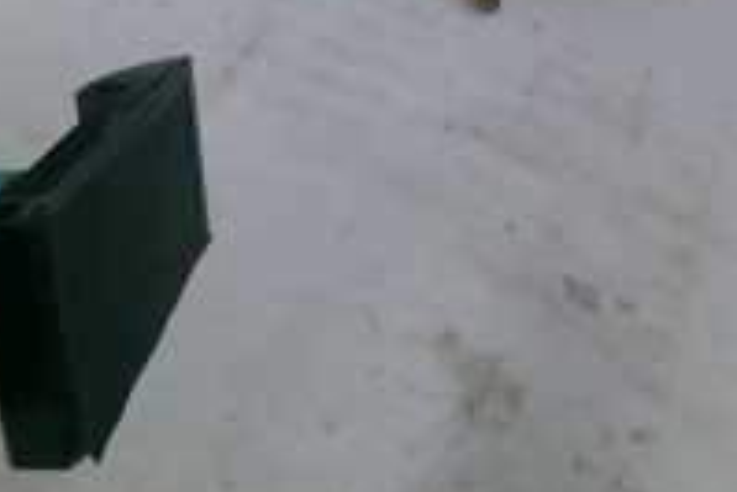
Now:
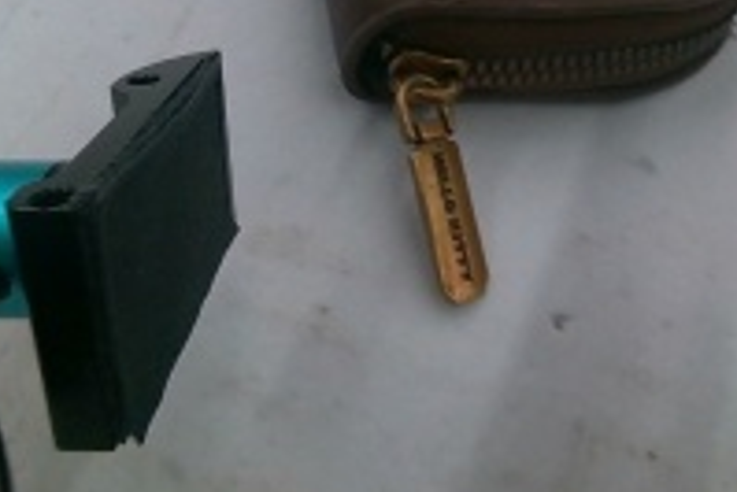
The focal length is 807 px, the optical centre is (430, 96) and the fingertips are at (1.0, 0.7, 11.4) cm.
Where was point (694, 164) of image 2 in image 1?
out of view
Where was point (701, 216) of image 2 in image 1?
[619, 14]
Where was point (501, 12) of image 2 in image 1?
out of view
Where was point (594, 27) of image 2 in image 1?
out of view
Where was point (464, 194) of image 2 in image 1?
out of view
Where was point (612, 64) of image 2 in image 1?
out of view
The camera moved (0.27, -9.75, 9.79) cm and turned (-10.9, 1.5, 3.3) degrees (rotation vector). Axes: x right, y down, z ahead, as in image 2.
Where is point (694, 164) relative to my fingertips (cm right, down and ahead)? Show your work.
Same point in image 1: out of view, so can't triangulate
Estimated depth ≈ 13.9 cm
Right of the camera = (x − centre x) × depth ÷ focal length = (694 − 430) × 13.9 ÷ 807 = 4.5 cm
Down from the camera = (y − centre y) × depth ÷ focal length = (164 − 96) × 13.9 ÷ 807 = 1.2 cm
Offset = (right, down, depth) − fingertips = (4.5, 1.2, 13.9) − (1.0, 0.7, 11.4) = (3.5, 0.5, 2.5) cm
Between the fingers? no
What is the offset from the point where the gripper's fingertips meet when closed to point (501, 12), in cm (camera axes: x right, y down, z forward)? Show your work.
Same point in image 1: out of view, so can't triangulate
Estimated depth ≈ 11.9 cm
Right of the camera = (x − centre x) × depth ÷ focal length = (501 − 430) × 11.9 ÷ 807 = 1.0 cm
Down from the camera = (y − centre y) × depth ÷ focal length = (12 − 96) × 11.9 ÷ 807 = -1.2 cm
Offset = (right, down, depth) − fingertips = (1.0, -1.2, 11.9) − (1.0, 0.7, 11.4) = (0.0, -1.9, 0.5) cm
Between the fingers? maybe
